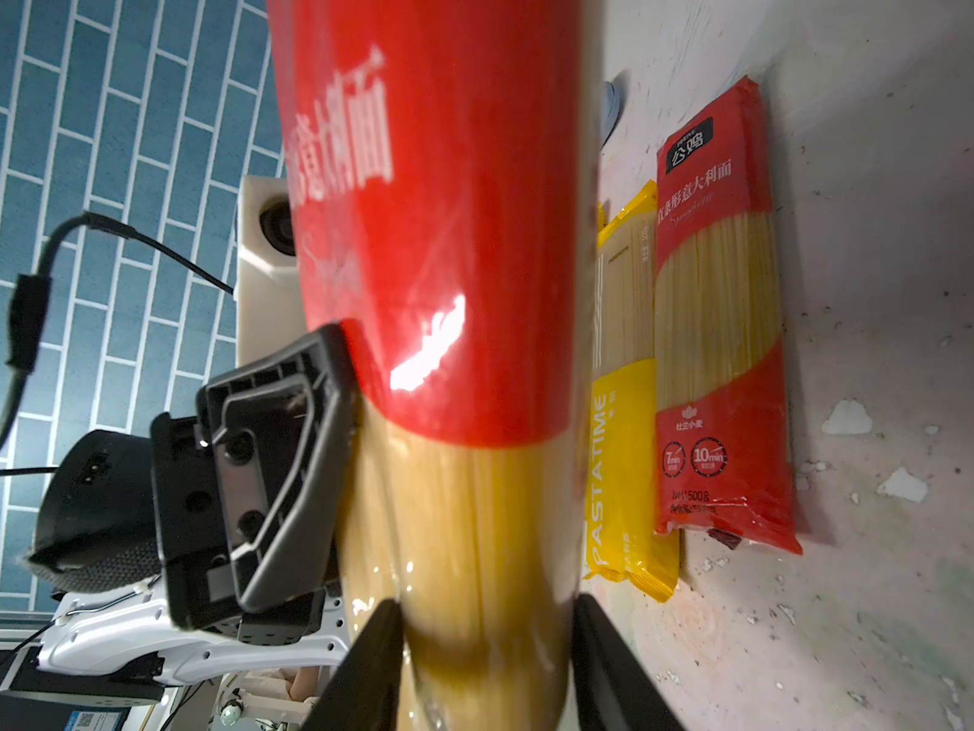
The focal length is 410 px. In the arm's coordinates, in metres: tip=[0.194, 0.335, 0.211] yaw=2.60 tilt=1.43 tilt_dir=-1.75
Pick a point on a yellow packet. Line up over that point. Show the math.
Yellow packet: at (627, 552)
Where the gripper would land: (971, 668)
Gap right in the picture: about -0.132 m
Gap up in the picture: about 0.082 m
Picture right, in the arm's axes = (cos(yaw), sin(yaw)) = (cos(2.60), sin(2.60)) = (-0.857, 0.516)
Picture up, in the arm's axes = (-sin(yaw), cos(yaw)) = (-0.516, -0.857)
Move = gap right * picture right + gap up * picture up = -0.132 * (-0.857, 0.516) + 0.082 * (-0.516, -0.857) = (0.071, -0.138) m
Goal = tip + move = (0.194, 0.335) + (0.071, -0.138) = (0.265, 0.197) m
Distance to move = sqrt(0.071^2 + (-0.138)^2) = 0.155 m
Lined up already (within 0.02 m)? 0.155 >= 0.02, so no
